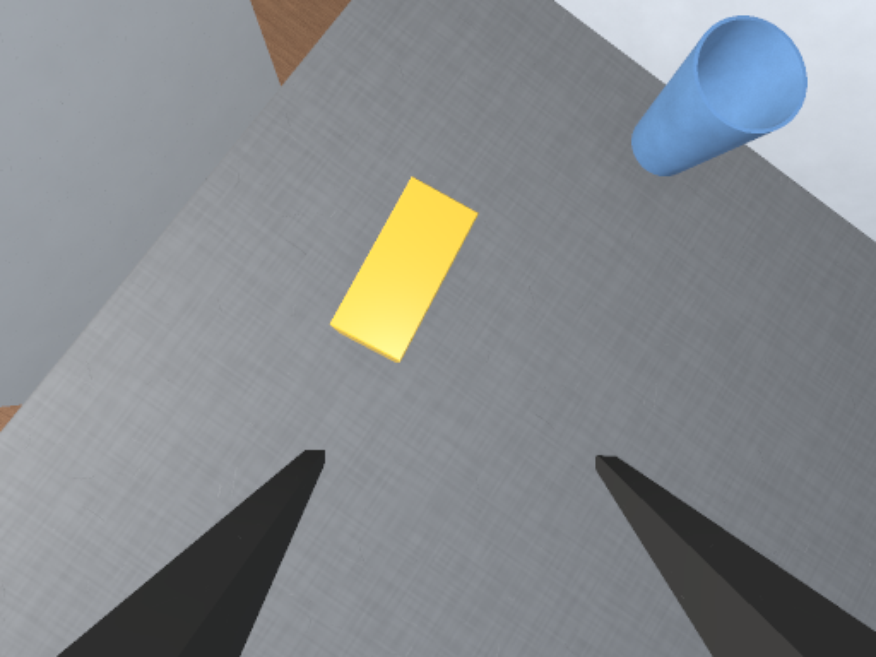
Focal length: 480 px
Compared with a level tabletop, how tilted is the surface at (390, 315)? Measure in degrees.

0

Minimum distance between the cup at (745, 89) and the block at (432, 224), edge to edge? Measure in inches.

7

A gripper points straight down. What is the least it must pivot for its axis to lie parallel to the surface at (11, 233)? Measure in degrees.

0

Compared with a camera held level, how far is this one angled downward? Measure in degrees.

82

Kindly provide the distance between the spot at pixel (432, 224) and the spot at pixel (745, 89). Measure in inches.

11

